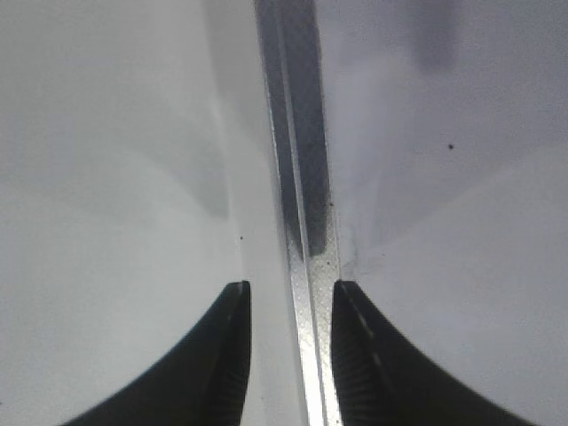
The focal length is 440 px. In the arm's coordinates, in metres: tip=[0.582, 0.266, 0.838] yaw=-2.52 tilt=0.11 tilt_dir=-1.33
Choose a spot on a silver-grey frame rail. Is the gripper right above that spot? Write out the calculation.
Silver-grey frame rail: pixel (306, 267)
Where the gripper would land: (287, 266)
Offset right in the picture ~ 0.007 m
Offset up in the picture ~ -0.001 m
Picture right, in the arm's axes = (cos(yaw), sin(yaw)) = (cos(-2.52), sin(-2.52)) = (-0.813, -0.582)
Picture up, in the arm's axes = (-sin(yaw), cos(yaw)) = (0.582, -0.813)
Move = offset right * picture right + offset up * picture up = 0.007 * (-0.813, -0.582) + (-0.001) * (0.582, -0.813) = (-0.006, -0.003) m
New position = tip + move = (0.582, 0.266) + (-0.006, -0.003) = (0.576, 0.263) m
Distance to move = sqrt((-0.006)**2 + (-0.003)**2) = 0.007 m
Lined up (within 0.02 m)? 0.007 < 0.02, so yes
